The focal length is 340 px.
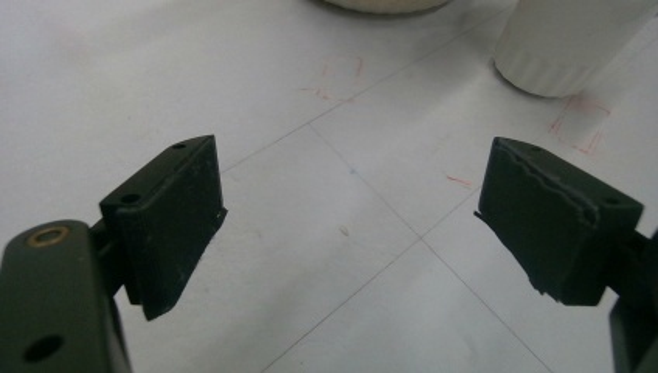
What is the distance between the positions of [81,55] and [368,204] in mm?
218

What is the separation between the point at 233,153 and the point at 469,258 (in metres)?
0.134

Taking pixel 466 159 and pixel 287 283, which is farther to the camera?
pixel 466 159

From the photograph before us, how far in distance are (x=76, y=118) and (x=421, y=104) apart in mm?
207

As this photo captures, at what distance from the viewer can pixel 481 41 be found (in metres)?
0.247

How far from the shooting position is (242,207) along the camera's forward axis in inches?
6.71

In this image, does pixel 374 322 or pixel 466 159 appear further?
pixel 466 159

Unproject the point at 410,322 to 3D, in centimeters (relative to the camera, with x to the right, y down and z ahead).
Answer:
(3.5, 5.8, 14.4)

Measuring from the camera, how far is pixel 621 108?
0.704 ft

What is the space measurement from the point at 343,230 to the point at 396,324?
0.158 feet

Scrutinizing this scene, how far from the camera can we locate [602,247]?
69 mm

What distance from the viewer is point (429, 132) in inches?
7.88

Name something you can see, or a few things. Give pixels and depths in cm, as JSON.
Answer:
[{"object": "small white cup", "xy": [561, 42], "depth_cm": 18.2}]

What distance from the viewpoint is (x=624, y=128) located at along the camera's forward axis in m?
0.206

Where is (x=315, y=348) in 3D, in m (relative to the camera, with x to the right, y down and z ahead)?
(-0.005, 0.066, 0.137)

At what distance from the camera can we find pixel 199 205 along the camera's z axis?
0.087 metres

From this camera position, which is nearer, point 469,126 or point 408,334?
point 408,334

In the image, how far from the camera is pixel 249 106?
0.207 metres
